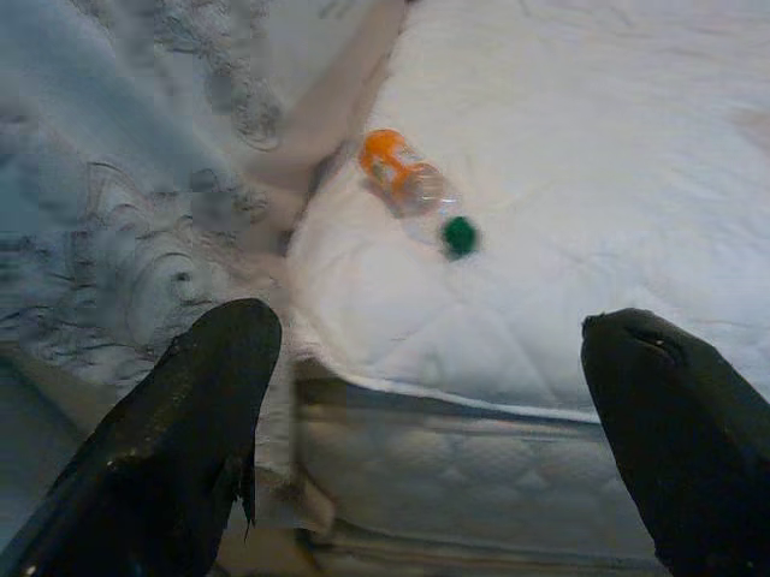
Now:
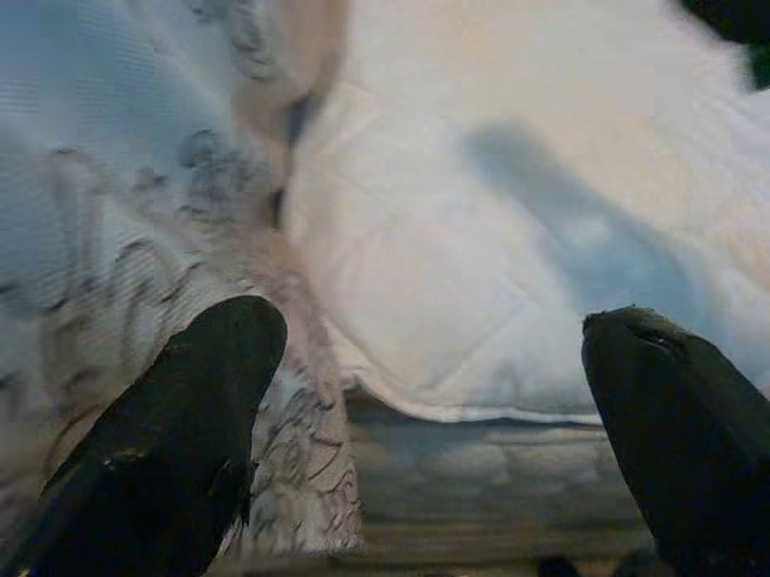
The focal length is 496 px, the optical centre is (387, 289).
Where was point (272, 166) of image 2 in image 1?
[275, 207]
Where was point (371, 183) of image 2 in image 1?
[353, 222]
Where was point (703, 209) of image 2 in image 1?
[619, 237]
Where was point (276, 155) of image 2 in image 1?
[286, 202]
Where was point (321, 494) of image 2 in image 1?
hidden
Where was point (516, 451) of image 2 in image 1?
[459, 441]
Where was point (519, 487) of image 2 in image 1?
[477, 489]
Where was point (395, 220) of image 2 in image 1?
[364, 246]
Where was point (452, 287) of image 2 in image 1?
[397, 291]
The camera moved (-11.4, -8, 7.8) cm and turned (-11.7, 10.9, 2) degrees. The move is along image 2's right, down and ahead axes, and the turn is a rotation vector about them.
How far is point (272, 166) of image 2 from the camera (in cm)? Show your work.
In image 1: (275, 207)
Lens distortion: small
With the camera's turn undone = (275, 207) rotated by (11.7, -10.9, -2) degrees = (154, 94)
Parallax in x = 154 - 272 = -118 px
Pixels from centre = 154 - 387 = -233 px
Depth = (focal length * move right - pixels from centre * move ahead) / parallax = (496 * (-11.4) - (-233) * 7.8) / (-118) = (-5654.4 - (-1817.4)) / (-118) = -3837 / (-118) = 32.5 cm
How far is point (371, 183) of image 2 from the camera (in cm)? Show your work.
In image 1: (353, 222)
Lens distortion: small
With the camera's turn undone = (353, 222) rotated by (11.7, -10.9, -2) degrees = (247, 113)
Parallax in x = 247 - 371 = -124 px
Pixels from centre = 247 - 387 = -140 px
Depth = (focal length * move right - pixels from centre * move ahead) / parallax = (496 * (-11.4) - (-140) * 7.8) / (-124) = (-5654.4 - (-1092)) / (-124) = -4562.4 / (-124) = 36.8 cm
